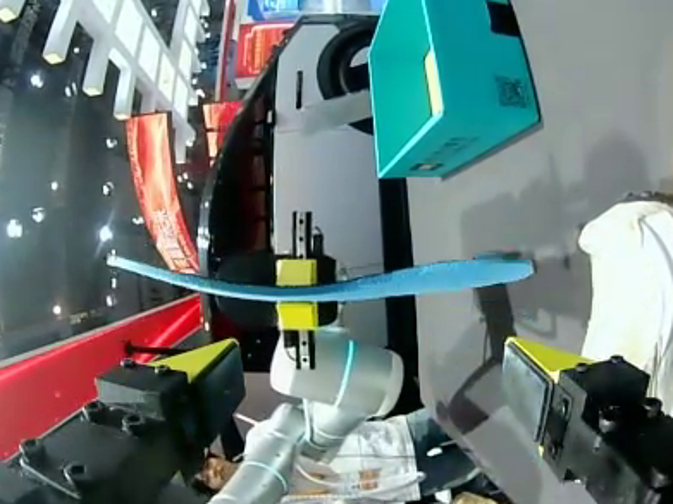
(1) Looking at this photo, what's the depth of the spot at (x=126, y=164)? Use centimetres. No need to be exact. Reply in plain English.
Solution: The spot at (x=126, y=164) sits 591cm from the camera.
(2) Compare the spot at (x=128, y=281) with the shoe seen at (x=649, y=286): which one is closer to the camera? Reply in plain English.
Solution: Between the spot at (x=128, y=281) and the shoe seen at (x=649, y=286), the one more in the foreground is the shoe seen at (x=649, y=286).
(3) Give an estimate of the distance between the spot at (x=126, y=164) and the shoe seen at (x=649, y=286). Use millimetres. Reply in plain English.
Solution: In the real scene, the spot at (x=126, y=164) and the shoe seen at (x=649, y=286) are separated by 7266mm, point to point.
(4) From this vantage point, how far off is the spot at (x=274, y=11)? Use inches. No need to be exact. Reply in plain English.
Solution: Seen from the camera, the spot at (x=274, y=11) lies at a depth of 226in.
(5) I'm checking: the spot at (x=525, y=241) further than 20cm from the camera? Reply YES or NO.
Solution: YES.
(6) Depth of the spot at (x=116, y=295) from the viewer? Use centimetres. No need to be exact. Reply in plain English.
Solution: Measured from the camera, the spot at (x=116, y=295) is 571cm away.
